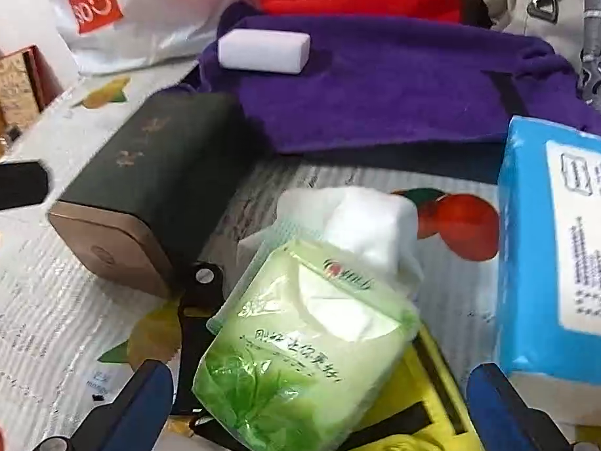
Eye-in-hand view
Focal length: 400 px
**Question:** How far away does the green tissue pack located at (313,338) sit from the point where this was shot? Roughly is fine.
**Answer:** 0.13 m from the camera.

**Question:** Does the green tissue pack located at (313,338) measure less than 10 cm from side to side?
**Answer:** Yes.

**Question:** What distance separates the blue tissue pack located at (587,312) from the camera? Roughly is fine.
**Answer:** It's about 0.13 m away.

